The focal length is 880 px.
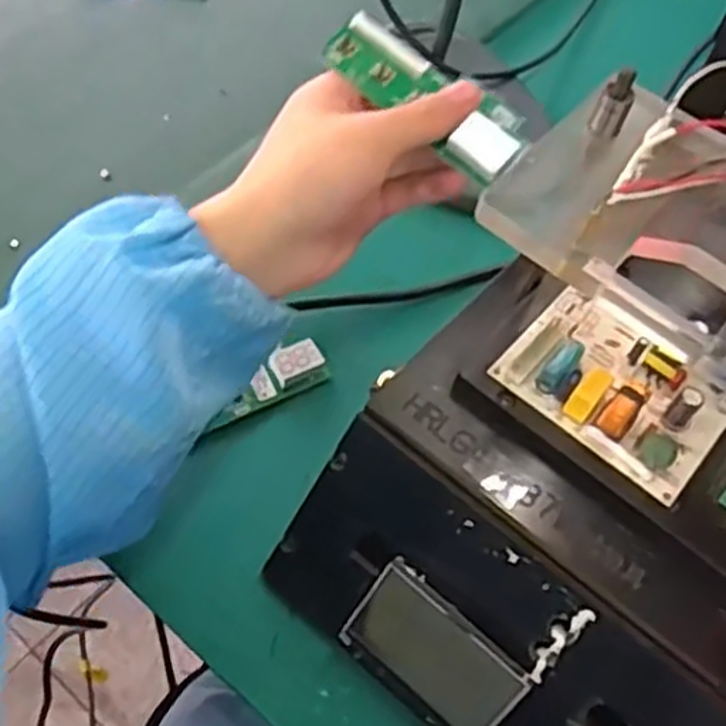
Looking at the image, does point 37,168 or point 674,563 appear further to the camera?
point 37,168

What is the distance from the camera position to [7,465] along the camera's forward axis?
0.304m

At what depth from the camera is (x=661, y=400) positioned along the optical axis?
1.220ft

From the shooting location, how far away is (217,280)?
0.325 metres

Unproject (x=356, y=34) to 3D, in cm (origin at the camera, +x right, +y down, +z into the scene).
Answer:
(-0.3, -14.6, 39.2)

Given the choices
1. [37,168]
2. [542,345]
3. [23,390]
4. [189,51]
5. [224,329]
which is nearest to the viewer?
[23,390]

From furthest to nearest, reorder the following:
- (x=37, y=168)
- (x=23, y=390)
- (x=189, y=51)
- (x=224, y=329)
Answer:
(x=189, y=51) → (x=37, y=168) → (x=224, y=329) → (x=23, y=390)

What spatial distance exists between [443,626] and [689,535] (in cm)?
10.3

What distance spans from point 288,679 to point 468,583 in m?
0.096

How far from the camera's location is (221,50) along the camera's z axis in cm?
61.0

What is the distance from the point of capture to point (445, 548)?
35.7 centimetres

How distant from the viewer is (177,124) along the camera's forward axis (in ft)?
1.858

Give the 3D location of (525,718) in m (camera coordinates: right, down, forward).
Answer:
(0.065, 0.142, 0.352)

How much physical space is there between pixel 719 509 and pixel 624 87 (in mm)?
166

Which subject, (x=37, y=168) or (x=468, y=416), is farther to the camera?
(x=37, y=168)

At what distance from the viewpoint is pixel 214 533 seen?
40.7cm

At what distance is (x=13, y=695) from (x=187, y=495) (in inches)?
29.69

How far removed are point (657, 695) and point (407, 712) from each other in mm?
106

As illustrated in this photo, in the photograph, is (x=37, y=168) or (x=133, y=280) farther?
(x=37, y=168)

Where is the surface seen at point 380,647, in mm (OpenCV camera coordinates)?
(7, 119, 369)

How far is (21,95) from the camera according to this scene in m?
0.563

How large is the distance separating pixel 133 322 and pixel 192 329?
0.024m

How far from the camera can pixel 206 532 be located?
407 millimetres
